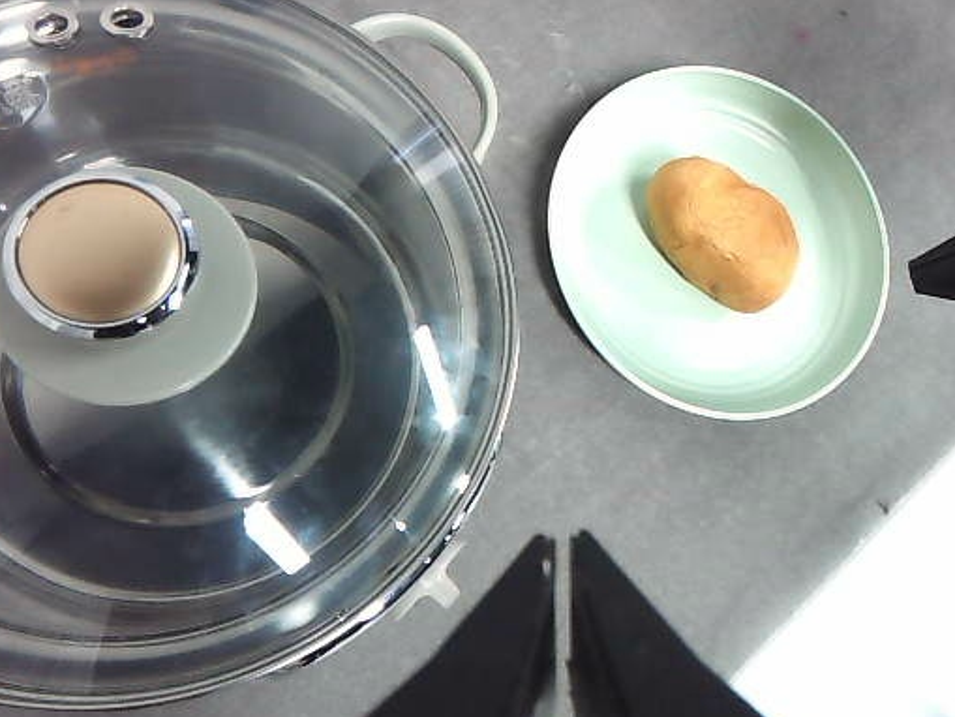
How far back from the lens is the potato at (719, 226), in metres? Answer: 0.452 m
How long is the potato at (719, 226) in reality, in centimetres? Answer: 9.4 cm
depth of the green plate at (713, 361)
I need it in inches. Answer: 19.0 in
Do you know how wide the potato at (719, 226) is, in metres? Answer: 0.061 m
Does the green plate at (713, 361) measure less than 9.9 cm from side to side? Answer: No
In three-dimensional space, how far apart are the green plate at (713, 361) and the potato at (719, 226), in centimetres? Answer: 7.8 cm
